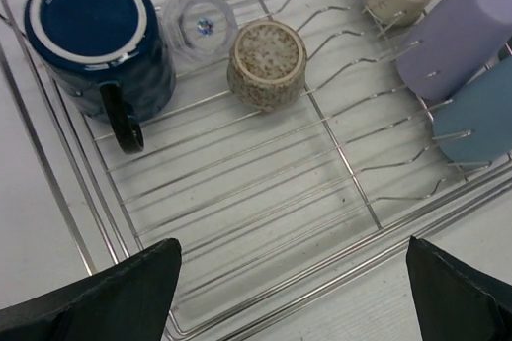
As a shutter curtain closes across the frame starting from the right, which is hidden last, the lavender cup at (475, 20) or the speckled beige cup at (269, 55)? the speckled beige cup
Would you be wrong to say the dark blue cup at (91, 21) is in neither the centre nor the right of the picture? no
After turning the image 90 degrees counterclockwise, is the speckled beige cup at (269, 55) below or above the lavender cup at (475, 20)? below
